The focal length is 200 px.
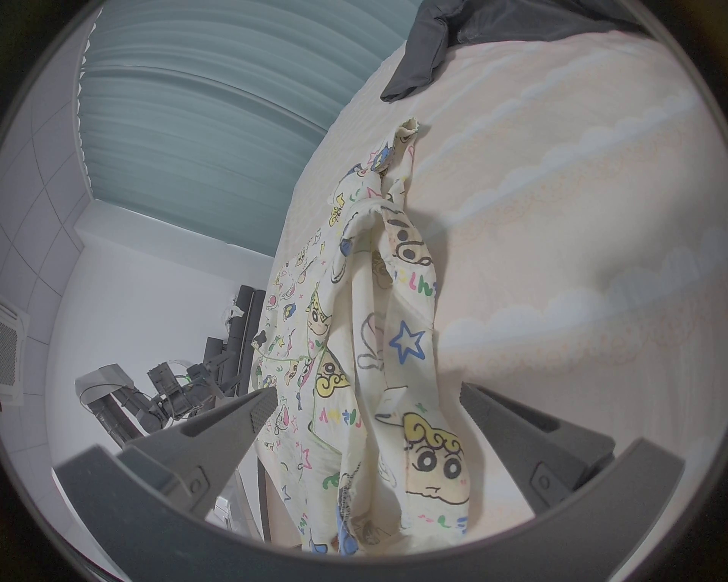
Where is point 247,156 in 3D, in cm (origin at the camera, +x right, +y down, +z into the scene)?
(-88.5, -102.2, 117.2)

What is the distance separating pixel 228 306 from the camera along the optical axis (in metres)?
1.968

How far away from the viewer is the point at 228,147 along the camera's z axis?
1.072 metres

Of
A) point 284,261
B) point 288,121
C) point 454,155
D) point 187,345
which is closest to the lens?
point 454,155

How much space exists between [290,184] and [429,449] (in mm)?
1799

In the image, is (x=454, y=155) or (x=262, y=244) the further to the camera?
(x=262, y=244)

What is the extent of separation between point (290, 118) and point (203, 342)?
2.284 metres

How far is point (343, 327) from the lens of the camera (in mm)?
165

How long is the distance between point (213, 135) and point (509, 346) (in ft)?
6.057

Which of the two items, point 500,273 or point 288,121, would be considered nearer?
point 500,273

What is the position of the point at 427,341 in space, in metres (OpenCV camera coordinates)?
(0.039, 0.031, 0.114)

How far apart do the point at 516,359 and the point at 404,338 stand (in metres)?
0.064

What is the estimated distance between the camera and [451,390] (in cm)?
9.5

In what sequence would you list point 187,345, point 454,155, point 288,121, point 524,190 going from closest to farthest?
point 524,190 < point 454,155 < point 288,121 < point 187,345

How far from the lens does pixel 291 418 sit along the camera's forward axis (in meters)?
0.233

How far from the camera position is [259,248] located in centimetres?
216.7

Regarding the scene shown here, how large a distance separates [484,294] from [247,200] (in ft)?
6.623

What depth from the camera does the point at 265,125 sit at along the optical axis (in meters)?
0.983

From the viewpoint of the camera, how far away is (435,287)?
0.382ft

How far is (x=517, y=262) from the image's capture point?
0.270ft

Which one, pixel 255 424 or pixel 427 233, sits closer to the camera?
pixel 255 424

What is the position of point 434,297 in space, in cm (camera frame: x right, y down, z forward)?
(4.4, 0.4, 11.8)

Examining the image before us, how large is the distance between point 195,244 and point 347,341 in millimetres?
2526
